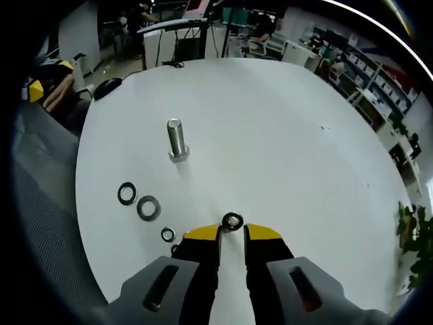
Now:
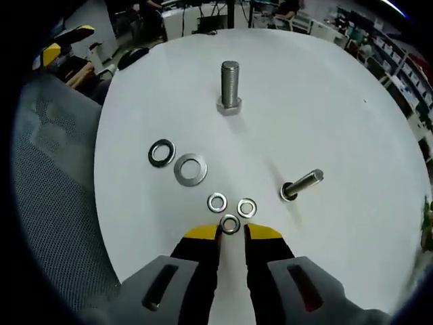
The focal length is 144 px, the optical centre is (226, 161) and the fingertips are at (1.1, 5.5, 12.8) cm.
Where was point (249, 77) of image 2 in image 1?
[209, 112]
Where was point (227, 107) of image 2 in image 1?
[177, 156]
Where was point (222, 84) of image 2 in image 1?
[170, 138]
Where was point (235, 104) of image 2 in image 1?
[183, 153]
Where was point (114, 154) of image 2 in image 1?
[91, 190]
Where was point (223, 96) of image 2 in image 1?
[173, 147]
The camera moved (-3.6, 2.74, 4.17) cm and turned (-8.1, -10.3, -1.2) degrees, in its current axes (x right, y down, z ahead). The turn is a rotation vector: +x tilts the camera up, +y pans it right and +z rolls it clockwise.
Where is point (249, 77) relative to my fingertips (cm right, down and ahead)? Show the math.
Match in image 1: (209, 112)
Lens distortion: too large to triangulate
Depth by eye ≈ 21.3 cm
Right of the camera ≈ 4.0 cm
Down from the camera ≈ -14.4 cm
From the fingertips = (right, down, depth) − fingertips = (4.0, -14.4, 21.3) − (1.1, 5.5, 12.8) = (2.9, -19.9, 8.5) cm
Would the fingertips close on that exact spot? no
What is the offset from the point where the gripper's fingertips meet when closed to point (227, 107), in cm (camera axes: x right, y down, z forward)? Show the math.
Match in image 1: (177, 156)
Lens distortion: too large to triangulate
Depth by eye ≈ 17.0 cm
Right of the camera ≈ 0.2 cm
Down from the camera ≈ -6.8 cm
From the fingertips = (right, down, depth) − fingertips = (0.2, -6.8, 17.0) − (1.1, 5.5, 12.8) = (-0.9, -12.3, 4.2) cm
Would the fingertips close on that exact spot? no
